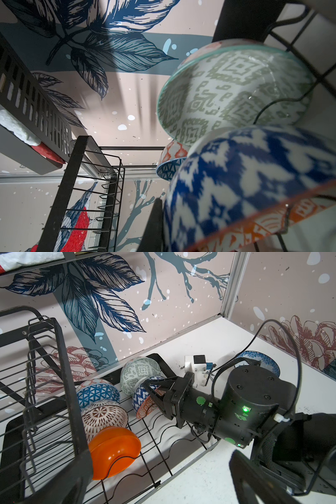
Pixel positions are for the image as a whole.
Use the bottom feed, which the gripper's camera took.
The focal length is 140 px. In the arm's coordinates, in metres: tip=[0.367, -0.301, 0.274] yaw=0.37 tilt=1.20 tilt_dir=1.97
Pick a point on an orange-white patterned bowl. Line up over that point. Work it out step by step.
Orange-white patterned bowl: at (143, 402)
Spot straight below the gripper: (166, 495)
Error right in the picture ≈ -0.042 m
Error up in the picture ≈ 0.142 m
Picture right, in the arm's axes = (cos(yaw), sin(yaw)) = (cos(0.37), sin(0.37)) = (0.932, 0.362)
Picture up, in the arm's axes = (-sin(yaw), cos(yaw)) = (-0.362, 0.932)
Move = error right × picture right + error up × picture up = -0.042 × (0.932, 0.362) + 0.142 × (-0.362, 0.932) = (-0.091, 0.117) m
Goal = tip + move = (0.367, -0.301) + (-0.091, 0.117) = (0.276, -0.184) m
Length of the move = √((-0.091)² + 0.117²) = 0.148 m
Lined up to begin with (within 0.02 m)? 0.148 ≥ 0.02, so no
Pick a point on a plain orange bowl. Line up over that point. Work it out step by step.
Plain orange bowl: at (114, 451)
Spot straight below the gripper: (166, 495)
Error right in the picture ≈ -0.104 m
Error up in the picture ≈ 0.064 m
Picture right, in the arm's axes = (cos(yaw), sin(yaw)) = (cos(0.37), sin(0.37)) = (0.932, 0.362)
Picture up, in the arm's axes = (-sin(yaw), cos(yaw)) = (-0.362, 0.932)
Move = error right × picture right + error up × picture up = -0.104 × (0.932, 0.362) + 0.064 × (-0.362, 0.932) = (-0.120, 0.022) m
Goal = tip + move = (0.367, -0.301) + (-0.120, 0.022) = (0.247, -0.279) m
Length of the move = √((-0.120)² + 0.022²) = 0.122 m
Lined up to begin with (within 0.02 m)? 0.122 ≥ 0.02, so no
